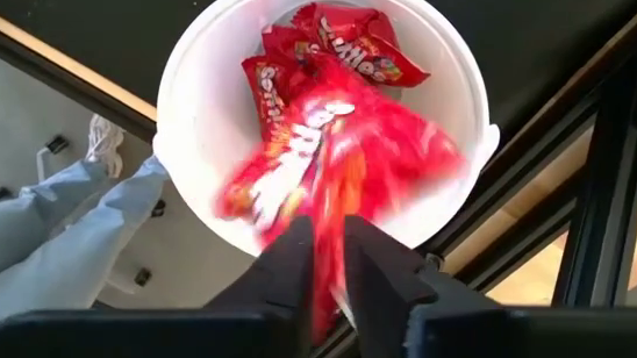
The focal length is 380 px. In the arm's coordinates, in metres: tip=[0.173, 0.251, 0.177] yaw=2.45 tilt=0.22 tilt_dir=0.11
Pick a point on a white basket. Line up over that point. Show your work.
White basket: pixel (197, 50)
Spot straight below the gripper: (353, 65)
Error right in the picture ≈ -0.067 m
Error up in the picture ≈ 0.033 m
Picture right, in the arm's axes = (cos(yaw), sin(yaw)) = (cos(2.45), sin(2.45)) = (-0.770, 0.638)
Picture up, in the arm's axes = (-sin(yaw), cos(yaw)) = (-0.638, -0.770)
Move = error right * picture right + error up * picture up = -0.067 * (-0.770, 0.638) + 0.033 * (-0.638, -0.770) = (0.031, -0.068) m
New position = tip + move = (0.173, 0.251) + (0.031, -0.068) = (0.204, 0.183) m
Length of the move = sqrt(0.031^2 + (-0.068)^2) = 0.075 m
Lined up already (within 0.02 m)? 0.075 >= 0.02, so no
